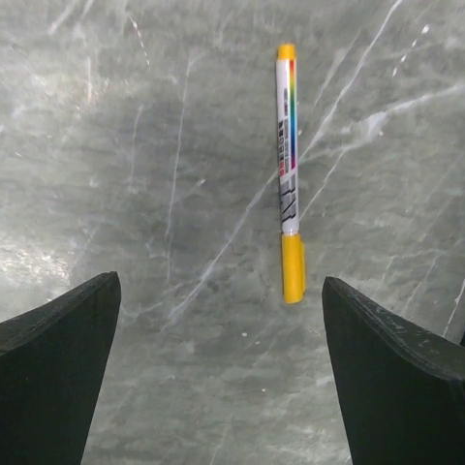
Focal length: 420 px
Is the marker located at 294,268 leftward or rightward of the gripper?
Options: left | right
right

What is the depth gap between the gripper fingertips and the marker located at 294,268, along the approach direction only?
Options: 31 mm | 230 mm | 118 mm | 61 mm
61 mm

